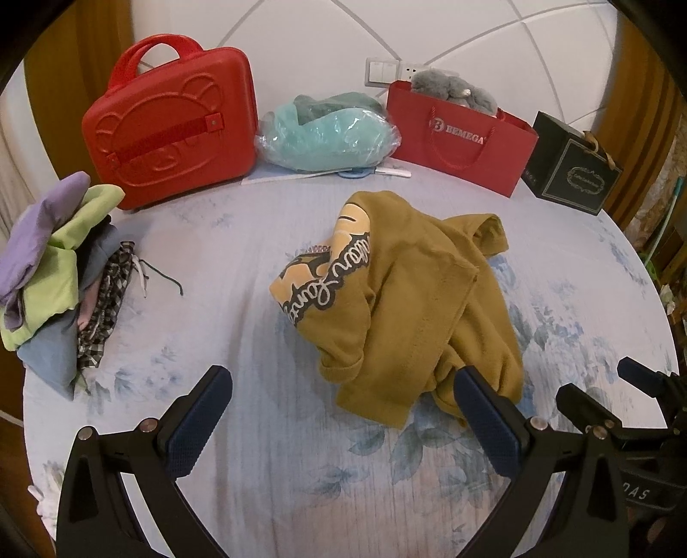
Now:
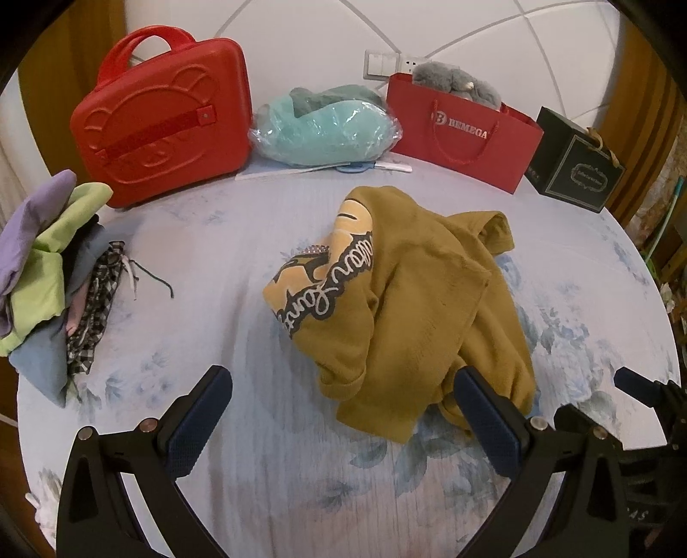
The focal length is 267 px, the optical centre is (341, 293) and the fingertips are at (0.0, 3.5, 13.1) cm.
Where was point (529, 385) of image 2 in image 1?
[517, 374]
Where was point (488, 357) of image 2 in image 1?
[477, 347]
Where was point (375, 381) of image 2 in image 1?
[372, 369]
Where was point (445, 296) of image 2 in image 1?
[437, 291]
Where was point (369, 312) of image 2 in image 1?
[366, 305]
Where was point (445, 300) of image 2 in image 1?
[436, 295]
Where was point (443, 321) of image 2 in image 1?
[434, 314]
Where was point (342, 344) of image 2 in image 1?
[341, 331]
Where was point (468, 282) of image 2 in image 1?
[458, 277]
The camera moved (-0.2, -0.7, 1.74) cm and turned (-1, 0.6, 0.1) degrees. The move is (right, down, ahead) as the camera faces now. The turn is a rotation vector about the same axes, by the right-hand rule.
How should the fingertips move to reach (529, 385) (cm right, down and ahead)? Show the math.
Match in image 1: (517, 374)
Lens distortion: too large to triangulate
Depth by eye ~ 13.9 cm
Right of the camera ~ 12.7 cm
Down from the camera ~ 6.2 cm
Offset = (right, down, depth) - fingertips = (12.7, 6.2, 13.9) - (0.0, 3.5, 13.1) = (12.7, 2.7, 0.8) cm
Would the fingertips close on that exact spot? no
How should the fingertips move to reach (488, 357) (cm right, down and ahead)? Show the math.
Match in image 1: (477, 347)
Lens distortion: too large to triangulate
Depth by eye ~ 14.6 cm
Right of the camera ~ 9.3 cm
Down from the camera ~ 4.0 cm
Offset = (right, down, depth) - fingertips = (9.3, 4.0, 14.6) - (0.0, 3.5, 13.1) = (9.3, 0.5, 1.5) cm
Would the fingertips close on that exact spot? no
